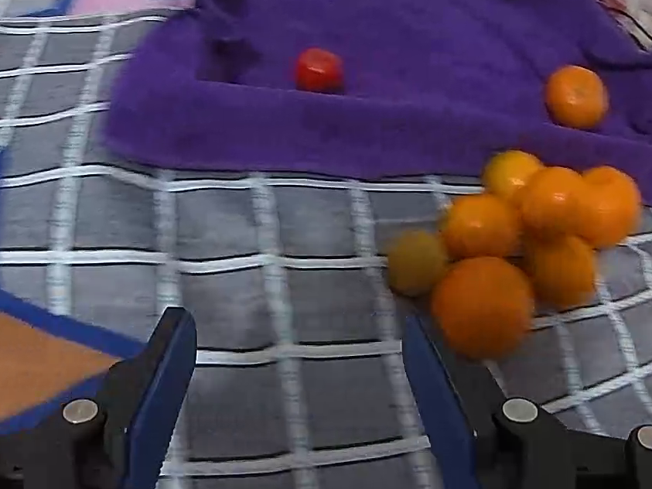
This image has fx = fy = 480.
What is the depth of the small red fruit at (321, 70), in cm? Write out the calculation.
Physical span ≈ 2.4 cm
Edge pixels: (295, 70), (343, 70)
Span in pixels = 343 − 295 = 48 px
Depth = focal length × physical span ÷ span in pixels = 480 × 2.4 ÷ 48 = 24.0 cm
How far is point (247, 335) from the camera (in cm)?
16.3
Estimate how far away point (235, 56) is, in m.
0.241
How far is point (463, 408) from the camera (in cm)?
7.6
